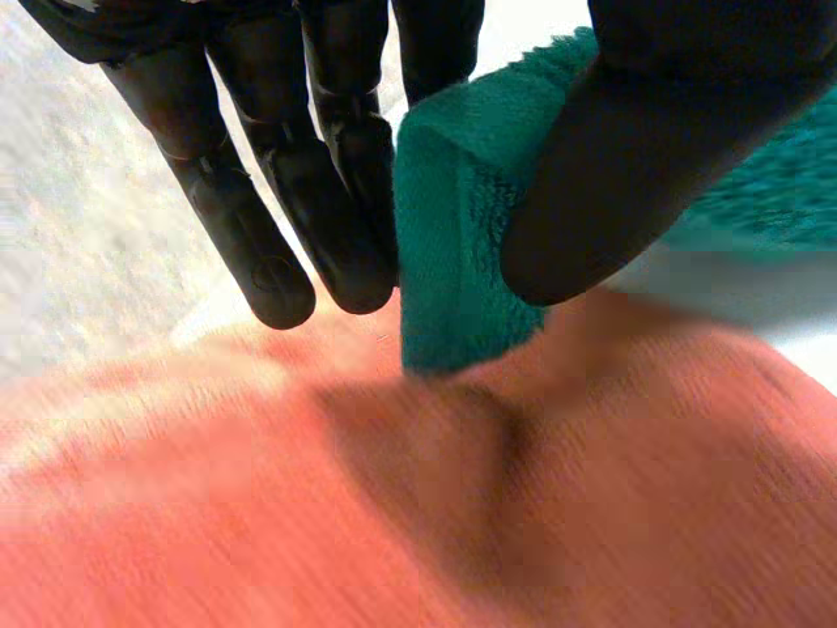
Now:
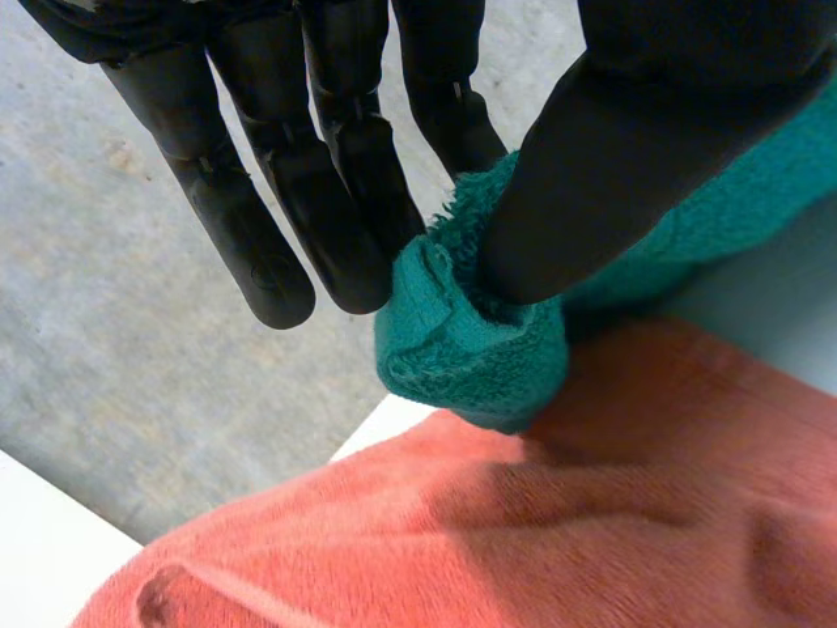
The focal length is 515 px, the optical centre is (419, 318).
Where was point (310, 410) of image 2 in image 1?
[62, 358]
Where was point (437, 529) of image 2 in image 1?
[45, 489]
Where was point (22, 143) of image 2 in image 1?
out of view
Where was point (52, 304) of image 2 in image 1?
out of view
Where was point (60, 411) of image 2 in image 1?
out of view
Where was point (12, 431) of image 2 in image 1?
out of view
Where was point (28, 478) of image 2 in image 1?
out of view
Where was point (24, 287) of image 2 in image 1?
out of view
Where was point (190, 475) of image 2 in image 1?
out of view
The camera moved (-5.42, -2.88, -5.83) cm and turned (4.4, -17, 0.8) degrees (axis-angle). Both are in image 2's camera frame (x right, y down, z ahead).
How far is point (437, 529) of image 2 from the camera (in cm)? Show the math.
Same point in image 1: (45, 489)
Lens distortion: small
Corrected for the turn = (45, 489) rotated by (-4.4, 17, -0.8) degrees = (238, 509)
Shift in x = 238 − 437 = -199 px
Pixels from centre = 238 − 419 = -181 px
Depth = (focal length × move right − pixels from centre × move ahead) ÷ shift = (515 × (-5.42) − (-181) × (-5.83)) ÷ (-199) = (-2791.3 − 1055.23) ÷ (-199) = -3846.53 ÷ (-199) = 19.3 cm
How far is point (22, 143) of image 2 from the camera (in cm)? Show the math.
Same point in image 1: out of view, so can't triangulate
Depth ≈ 53.7 cm
